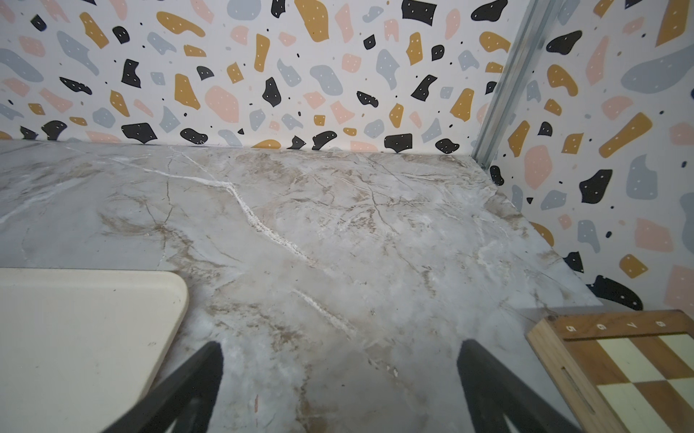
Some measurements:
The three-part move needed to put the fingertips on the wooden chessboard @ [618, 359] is 0.18 m right, 0.07 m down and 0.04 m forward.
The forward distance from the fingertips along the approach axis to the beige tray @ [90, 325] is 0.07 m.
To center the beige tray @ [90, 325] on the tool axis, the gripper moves 0.20 m left and 0.07 m down.
